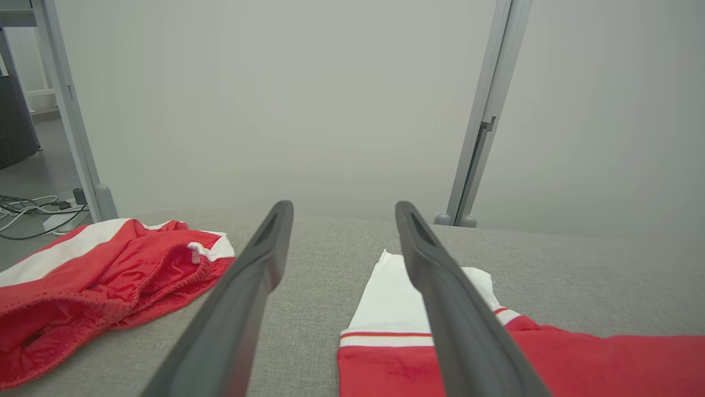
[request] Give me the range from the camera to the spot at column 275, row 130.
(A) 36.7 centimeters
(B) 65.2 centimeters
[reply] (B)
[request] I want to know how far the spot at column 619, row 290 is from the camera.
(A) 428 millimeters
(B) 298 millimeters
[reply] (B)
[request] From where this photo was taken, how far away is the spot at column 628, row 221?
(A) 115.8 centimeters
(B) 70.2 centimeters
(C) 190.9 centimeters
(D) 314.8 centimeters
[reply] (B)
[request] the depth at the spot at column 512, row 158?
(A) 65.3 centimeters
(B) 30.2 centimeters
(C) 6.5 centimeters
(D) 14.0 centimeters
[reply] (A)
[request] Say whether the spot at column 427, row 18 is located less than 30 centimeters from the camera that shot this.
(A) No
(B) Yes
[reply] (A)
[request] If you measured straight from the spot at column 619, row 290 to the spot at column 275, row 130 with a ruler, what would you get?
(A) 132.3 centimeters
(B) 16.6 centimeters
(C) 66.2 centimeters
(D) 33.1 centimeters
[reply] (C)
